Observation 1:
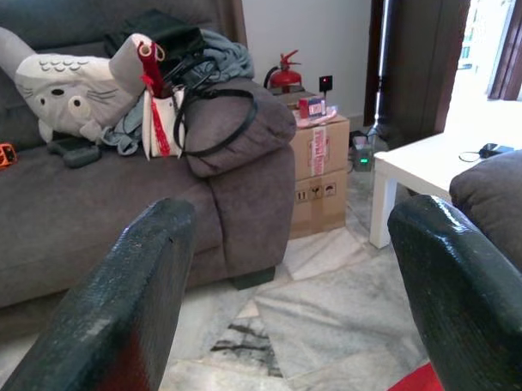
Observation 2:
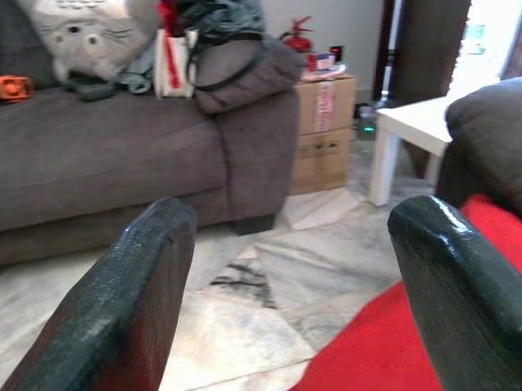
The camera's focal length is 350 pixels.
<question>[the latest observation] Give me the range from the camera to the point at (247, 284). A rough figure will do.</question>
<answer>95cm.</answer>
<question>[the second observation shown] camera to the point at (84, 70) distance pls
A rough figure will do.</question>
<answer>101cm.</answer>
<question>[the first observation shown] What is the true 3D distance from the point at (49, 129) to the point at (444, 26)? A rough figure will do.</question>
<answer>123cm.</answer>
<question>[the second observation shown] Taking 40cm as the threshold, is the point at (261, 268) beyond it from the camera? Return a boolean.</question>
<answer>True</answer>
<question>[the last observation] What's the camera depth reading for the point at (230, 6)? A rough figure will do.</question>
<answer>106cm.</answer>
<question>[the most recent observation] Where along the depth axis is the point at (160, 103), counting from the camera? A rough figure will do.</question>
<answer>91cm.</answer>
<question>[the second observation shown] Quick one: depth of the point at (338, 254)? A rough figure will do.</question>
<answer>102cm.</answer>
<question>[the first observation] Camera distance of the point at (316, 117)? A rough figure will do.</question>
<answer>109cm.</answer>
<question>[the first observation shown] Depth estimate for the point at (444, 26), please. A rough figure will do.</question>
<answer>104cm.</answer>
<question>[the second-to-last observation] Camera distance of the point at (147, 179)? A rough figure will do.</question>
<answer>85cm.</answer>
